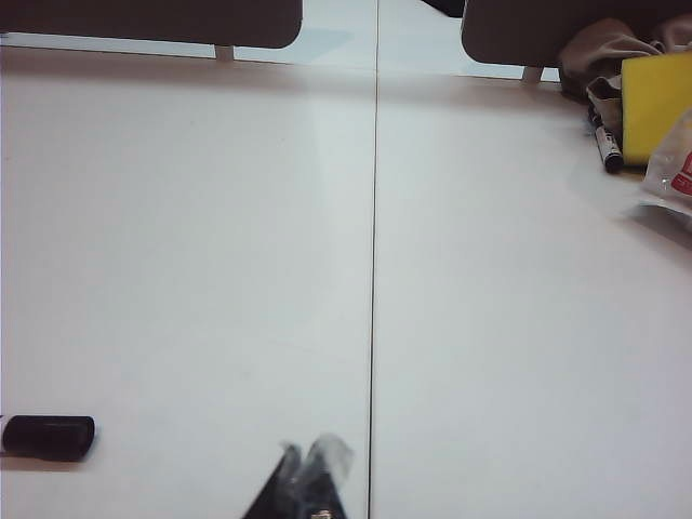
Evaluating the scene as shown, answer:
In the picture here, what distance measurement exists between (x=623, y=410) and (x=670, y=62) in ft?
1.177

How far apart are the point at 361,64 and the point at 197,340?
0.519 meters

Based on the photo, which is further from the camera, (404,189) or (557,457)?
(404,189)

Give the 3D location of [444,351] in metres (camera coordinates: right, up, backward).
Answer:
(0.051, -0.052, -0.270)

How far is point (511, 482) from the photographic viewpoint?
0.213m

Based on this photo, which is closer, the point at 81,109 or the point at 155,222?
the point at 155,222

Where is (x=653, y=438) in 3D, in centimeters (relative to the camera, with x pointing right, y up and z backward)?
(14.3, -8.6, -23.4)

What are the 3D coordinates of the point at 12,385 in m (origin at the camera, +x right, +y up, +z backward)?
(-0.164, -0.062, -0.238)

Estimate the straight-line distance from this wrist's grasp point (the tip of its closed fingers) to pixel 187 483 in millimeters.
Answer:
136

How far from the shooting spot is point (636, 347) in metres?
0.281

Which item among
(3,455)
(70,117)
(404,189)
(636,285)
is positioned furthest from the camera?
(70,117)

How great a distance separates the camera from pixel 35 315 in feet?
0.902

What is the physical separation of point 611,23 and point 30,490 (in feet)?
2.175

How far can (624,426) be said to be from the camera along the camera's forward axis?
9.41 inches

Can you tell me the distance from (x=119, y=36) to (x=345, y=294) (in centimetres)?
53.2

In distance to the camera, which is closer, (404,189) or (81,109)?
(404,189)

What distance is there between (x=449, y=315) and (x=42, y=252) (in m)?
0.262

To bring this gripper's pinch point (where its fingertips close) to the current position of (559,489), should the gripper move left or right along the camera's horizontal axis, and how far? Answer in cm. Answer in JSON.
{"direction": "right", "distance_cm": 9.8}

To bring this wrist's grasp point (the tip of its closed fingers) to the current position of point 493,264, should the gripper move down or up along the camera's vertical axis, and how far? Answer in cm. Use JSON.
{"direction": "up", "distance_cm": 3.3}

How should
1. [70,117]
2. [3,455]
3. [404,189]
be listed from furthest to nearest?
1. [70,117]
2. [404,189]
3. [3,455]

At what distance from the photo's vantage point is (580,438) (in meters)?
0.232

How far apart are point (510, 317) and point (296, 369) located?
132 millimetres

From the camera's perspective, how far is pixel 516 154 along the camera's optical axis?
0.475 meters

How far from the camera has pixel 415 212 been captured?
0.382m

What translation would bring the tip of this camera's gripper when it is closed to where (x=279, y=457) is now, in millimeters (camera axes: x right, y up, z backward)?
(-23, -50, -120)

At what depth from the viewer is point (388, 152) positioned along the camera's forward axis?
461 millimetres

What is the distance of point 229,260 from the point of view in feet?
1.060
